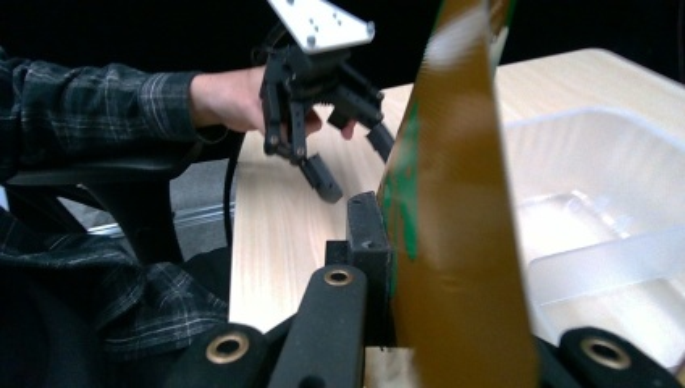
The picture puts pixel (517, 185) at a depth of 13.7 inches.
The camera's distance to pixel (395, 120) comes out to 19.1 inches.
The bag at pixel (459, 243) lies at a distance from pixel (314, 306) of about 1.1 inches.
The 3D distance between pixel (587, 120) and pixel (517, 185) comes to 3.2 inches.
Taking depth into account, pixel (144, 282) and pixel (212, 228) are 42.0 inches apart.
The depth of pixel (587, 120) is 12.0 inches.
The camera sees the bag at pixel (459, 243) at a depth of 2.4 inches.
